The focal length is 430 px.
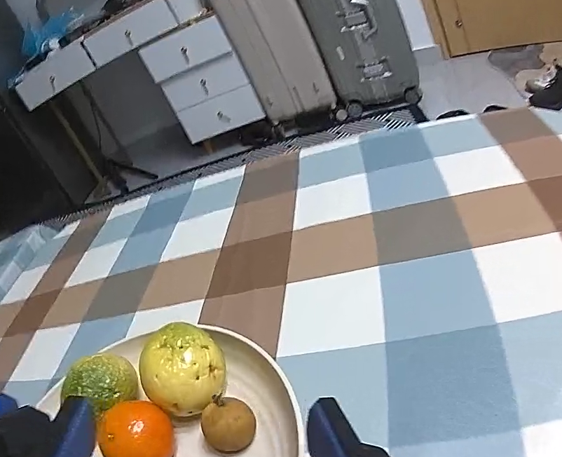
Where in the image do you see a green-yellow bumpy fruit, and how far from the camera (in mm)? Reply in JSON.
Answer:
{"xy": [101, 379], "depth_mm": 220}

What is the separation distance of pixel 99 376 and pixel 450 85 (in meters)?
1.870

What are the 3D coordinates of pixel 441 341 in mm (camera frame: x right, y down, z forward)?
(91, 58, 222)

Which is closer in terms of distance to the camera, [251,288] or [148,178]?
[251,288]

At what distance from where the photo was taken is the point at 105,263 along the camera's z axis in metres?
0.437

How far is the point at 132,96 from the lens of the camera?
222.6 centimetres

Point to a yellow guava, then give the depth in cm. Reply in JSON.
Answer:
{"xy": [182, 362], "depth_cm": 20.9}

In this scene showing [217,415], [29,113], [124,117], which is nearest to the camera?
[217,415]

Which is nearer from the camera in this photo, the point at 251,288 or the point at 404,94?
the point at 251,288

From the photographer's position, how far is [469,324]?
22.3cm

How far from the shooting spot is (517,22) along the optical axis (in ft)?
6.101

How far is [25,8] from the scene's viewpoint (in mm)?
2041

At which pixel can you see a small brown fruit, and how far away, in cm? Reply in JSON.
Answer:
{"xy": [228, 425], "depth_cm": 18.8}

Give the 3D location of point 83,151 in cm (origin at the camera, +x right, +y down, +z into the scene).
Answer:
(-107.4, -46.4, 219.7)

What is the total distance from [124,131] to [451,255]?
2.371 metres

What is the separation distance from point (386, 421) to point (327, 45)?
160.8 centimetres

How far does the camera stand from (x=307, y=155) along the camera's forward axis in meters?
0.460

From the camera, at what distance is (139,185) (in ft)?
7.030

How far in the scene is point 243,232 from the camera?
38.1 cm

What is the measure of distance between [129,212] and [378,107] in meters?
1.365
